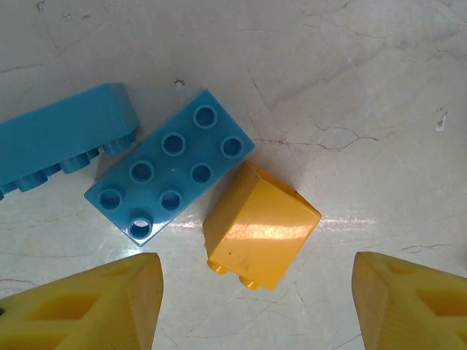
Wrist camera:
Would a person carrying the long light-blue lego seen at (49,140) over to the yellow lego seen at (261,228) have to move it toward the right or the left side of the photo?
right
Seen in the photo, is the blue studded lego seen at (171,166) positioned left or right of the long light-blue lego seen at (49,140)?
right
Considering only up and down in the image, which one takes the gripper away from the long light-blue lego seen at (49,140)?
down
Image question: is the long light-blue lego seen at (49,140) up or down from the yellow lego seen at (261,228)?
up
